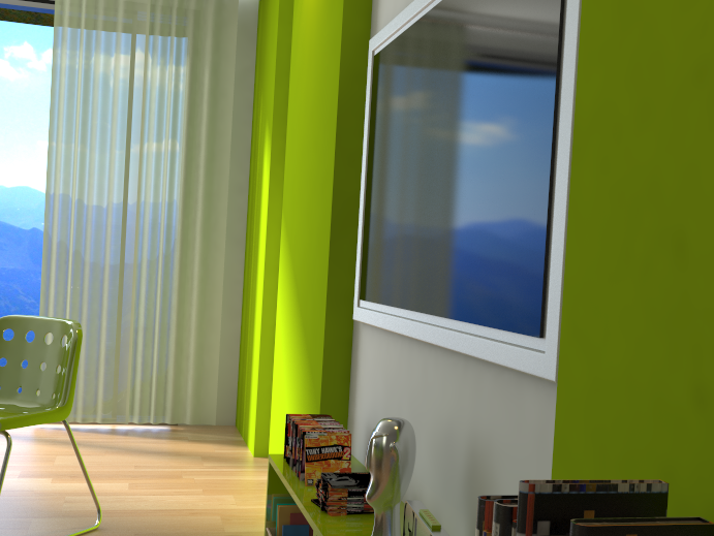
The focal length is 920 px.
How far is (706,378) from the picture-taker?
106cm

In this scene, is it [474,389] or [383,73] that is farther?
[383,73]

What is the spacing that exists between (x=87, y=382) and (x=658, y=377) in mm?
4566

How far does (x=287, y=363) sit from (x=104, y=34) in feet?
8.14

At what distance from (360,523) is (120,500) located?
5.93ft

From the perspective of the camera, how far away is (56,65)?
206 inches

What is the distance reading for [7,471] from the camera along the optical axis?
164 inches

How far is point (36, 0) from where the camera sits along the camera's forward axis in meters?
5.32

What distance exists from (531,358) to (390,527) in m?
0.65

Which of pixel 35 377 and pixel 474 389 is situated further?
pixel 35 377

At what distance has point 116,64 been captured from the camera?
208 inches

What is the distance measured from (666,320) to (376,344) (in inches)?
70.1

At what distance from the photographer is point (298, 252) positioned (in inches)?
149

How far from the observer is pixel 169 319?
540 cm

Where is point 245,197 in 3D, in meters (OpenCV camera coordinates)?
(-0.68, -0.43, 5.59)

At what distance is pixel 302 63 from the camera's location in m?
3.93

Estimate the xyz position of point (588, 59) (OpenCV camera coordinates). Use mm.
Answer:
(351, -316, 1389)

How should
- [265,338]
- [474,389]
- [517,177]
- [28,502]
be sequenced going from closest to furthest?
[517,177] < [474,389] < [28,502] < [265,338]

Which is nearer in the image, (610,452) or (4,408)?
(610,452)

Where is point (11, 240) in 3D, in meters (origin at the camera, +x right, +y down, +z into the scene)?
(-4.16, -0.33, 11.14)

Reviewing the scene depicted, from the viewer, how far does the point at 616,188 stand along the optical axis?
128 centimetres

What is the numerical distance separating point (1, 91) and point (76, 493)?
8.43 metres

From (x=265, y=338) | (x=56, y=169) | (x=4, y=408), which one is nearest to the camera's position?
(x=4, y=408)
